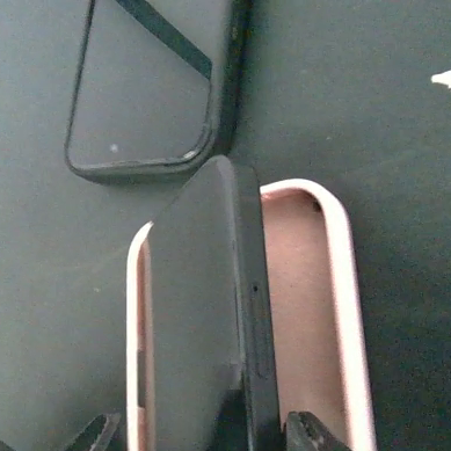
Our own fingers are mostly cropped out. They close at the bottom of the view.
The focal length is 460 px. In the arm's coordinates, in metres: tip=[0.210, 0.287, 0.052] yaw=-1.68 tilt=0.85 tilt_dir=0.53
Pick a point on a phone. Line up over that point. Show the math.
Phone: at (158, 66)
Spot straight below the gripper: (213, 435)
Offset right in the image ≈ -0.039 m
Offset up in the image ≈ 0.123 m
Image right, in the arm's axes = (cos(yaw), sin(yaw)) = (cos(-1.68), sin(-1.68)) = (-0.109, -0.994)
Image up, in the arm's axes = (-sin(yaw), cos(yaw)) = (0.994, -0.109)
Move = offset right × image right + offset up × image up = -0.039 × (-0.109, -0.994) + 0.123 × (0.994, -0.109) = (0.127, 0.025) m
New position = tip + move = (0.210, 0.287) + (0.127, 0.025) = (0.337, 0.312) m
Length of the move = √(0.127² + 0.025²) = 0.129 m
Lined up already (within 0.02 m)? 0.129 ≥ 0.02, so no
